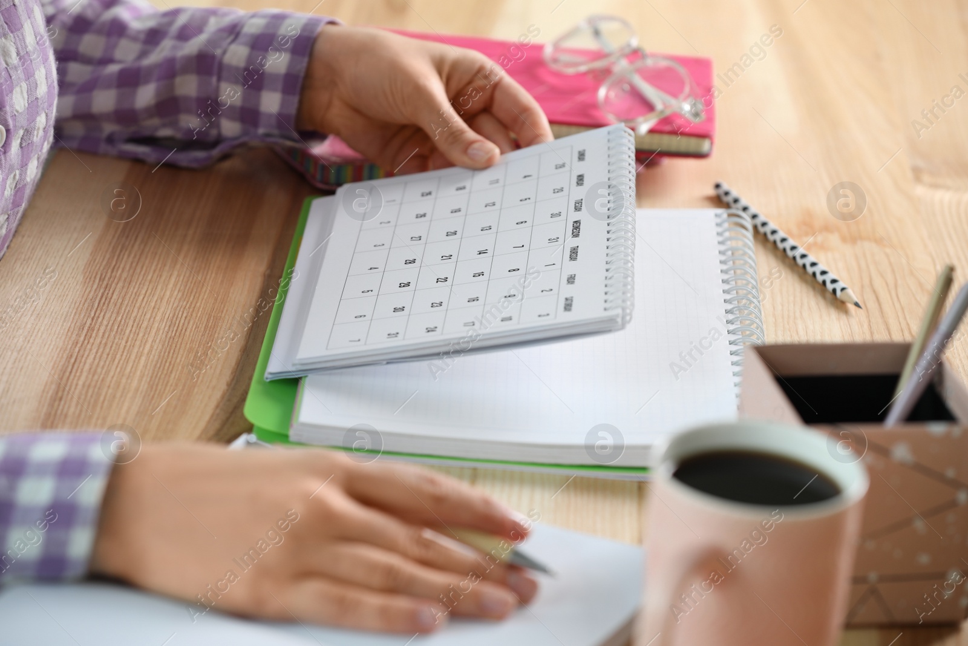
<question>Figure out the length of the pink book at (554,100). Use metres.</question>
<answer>close to 0.220m</answer>
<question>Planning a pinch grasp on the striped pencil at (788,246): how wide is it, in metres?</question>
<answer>About 0.007m.</answer>
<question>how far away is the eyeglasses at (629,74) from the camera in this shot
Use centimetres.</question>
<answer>It's about 70.0cm away.</answer>
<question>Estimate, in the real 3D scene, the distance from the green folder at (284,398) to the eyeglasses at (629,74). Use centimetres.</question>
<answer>roughly 28.0cm</answer>
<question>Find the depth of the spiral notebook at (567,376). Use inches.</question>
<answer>It's roughly 21.0in from the lens.</answer>
